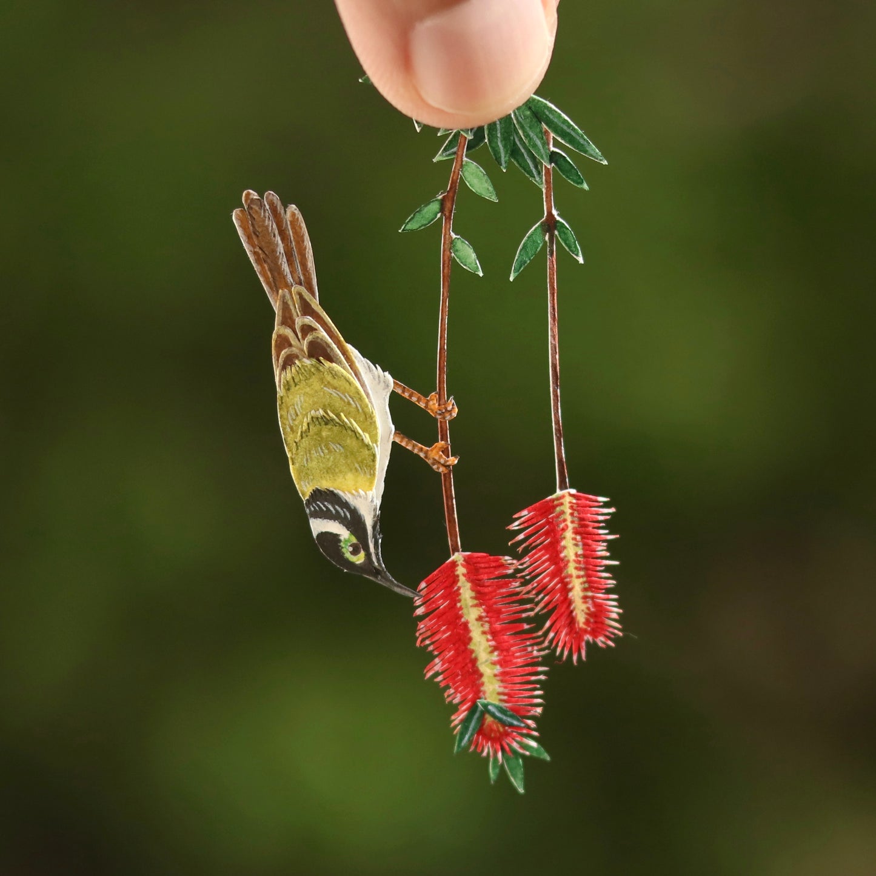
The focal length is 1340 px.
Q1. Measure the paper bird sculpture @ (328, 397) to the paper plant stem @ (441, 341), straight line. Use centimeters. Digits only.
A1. 1.1

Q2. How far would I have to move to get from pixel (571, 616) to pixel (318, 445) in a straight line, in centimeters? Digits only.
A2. 2.8

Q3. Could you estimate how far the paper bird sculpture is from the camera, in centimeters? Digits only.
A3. 12.0

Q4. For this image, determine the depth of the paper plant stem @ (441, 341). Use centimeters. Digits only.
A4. 12.1

